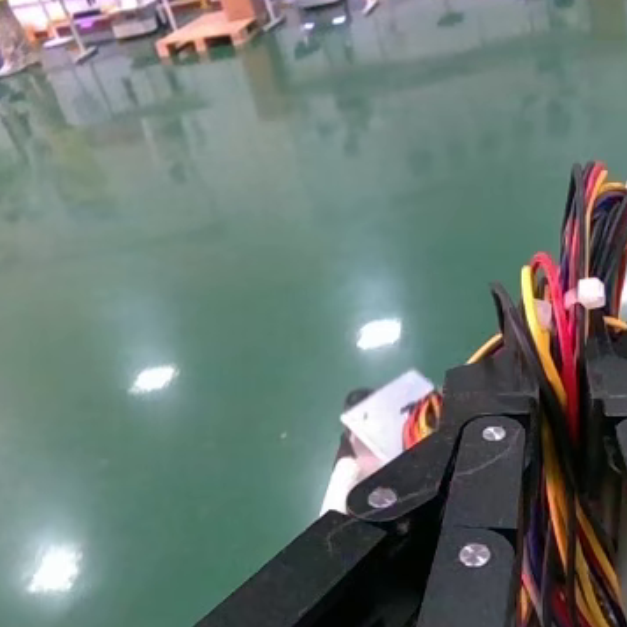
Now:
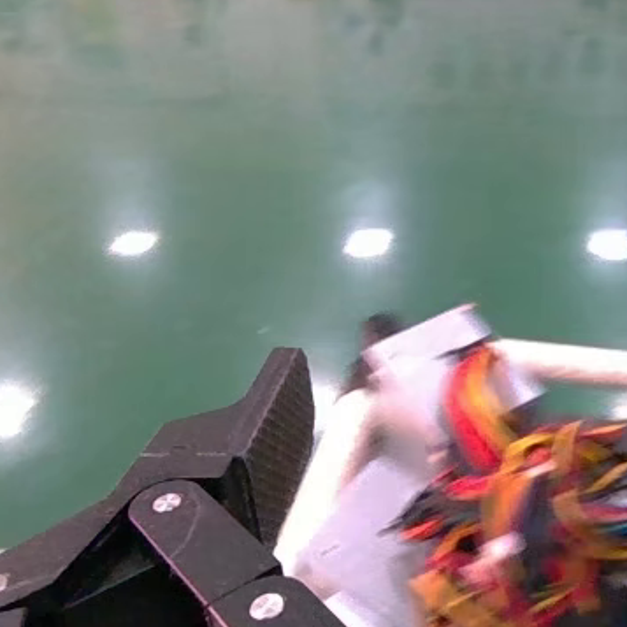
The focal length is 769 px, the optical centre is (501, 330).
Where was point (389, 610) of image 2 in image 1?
hidden
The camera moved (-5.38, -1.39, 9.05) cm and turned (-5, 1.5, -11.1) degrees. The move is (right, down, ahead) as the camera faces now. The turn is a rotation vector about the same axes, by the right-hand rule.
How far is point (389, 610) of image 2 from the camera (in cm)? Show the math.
Match in image 1: hidden, so can't triangulate
Estimated depth ≈ 31.4 cm
